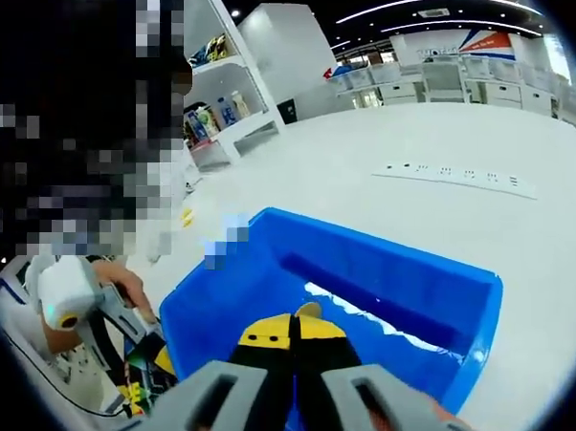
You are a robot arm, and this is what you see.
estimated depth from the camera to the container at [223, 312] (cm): 20.2
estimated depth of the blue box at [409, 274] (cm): 10.9
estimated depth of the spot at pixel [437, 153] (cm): 29.2
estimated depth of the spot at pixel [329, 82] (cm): 210.5
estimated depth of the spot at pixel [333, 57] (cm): 245.9
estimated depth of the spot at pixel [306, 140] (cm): 68.5
